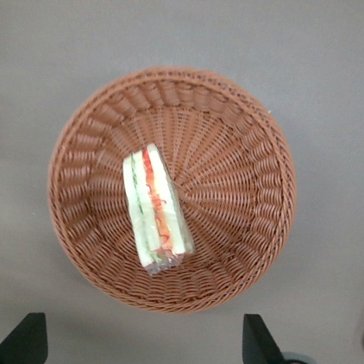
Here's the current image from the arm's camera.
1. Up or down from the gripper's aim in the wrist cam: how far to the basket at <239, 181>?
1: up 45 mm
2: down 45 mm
1
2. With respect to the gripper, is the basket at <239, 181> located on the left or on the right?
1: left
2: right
2
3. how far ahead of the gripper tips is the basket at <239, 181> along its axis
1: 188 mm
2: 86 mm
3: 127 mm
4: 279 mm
4
